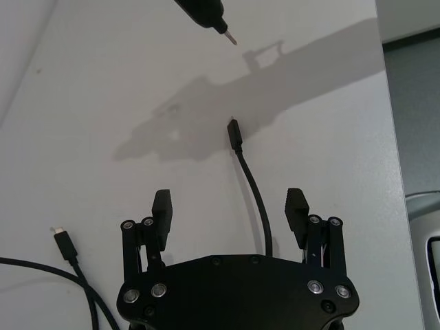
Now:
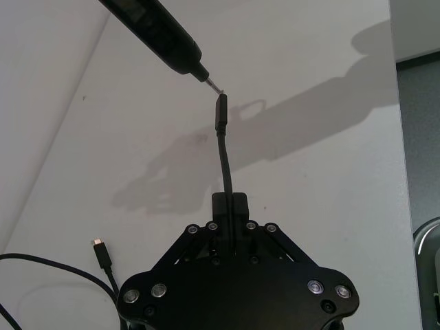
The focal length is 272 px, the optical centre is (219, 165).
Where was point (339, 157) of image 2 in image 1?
[327, 129]
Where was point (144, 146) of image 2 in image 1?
[112, 123]
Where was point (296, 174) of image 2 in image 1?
[283, 148]
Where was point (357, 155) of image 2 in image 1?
[346, 126]
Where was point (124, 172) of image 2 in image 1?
[90, 152]
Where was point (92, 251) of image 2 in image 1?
[54, 242]
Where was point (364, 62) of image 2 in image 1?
[348, 34]
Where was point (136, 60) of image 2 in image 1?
[100, 32]
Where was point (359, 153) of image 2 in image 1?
[348, 125]
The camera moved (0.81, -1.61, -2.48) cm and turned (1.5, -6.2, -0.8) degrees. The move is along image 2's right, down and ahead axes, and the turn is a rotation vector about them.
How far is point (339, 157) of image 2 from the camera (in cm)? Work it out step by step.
In image 1: (327, 129)
Lens distortion: small
Without the rotation = (327, 129) rotated by (-1.5, 6.2, 0.8) degrees = (363, 136)
Parallax in x = 363 - 339 = 24 px
Pixels from centre = 363 - 219 = 144 px
Depth = (focal length * move right - pixels from centre * move ahead) / parallax = (272 * 0.81 - 144 * (-2.48)) / 24 = (220.32 - (-357.12)) / 24 = 577.44 / 24 = 24.1 cm
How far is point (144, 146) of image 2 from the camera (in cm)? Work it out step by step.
In image 1: (112, 123)
Lens distortion: small
Without the rotation = (112, 123) rotated by (-1.5, 6.2, 0.8) degrees = (146, 130)
Parallax in y = 130 - 146 = -16 px
Pixels from centre = 130 - 165 = -35 px
Depth = (focal length * move down - pixels from centre * move ahead) / parallax = (272 * (-1.61) - (-35) * (-2.48)) / (-16) = (-437.92 - 86.8) / (-16) = -524.72 / (-16) = 32.8 cm
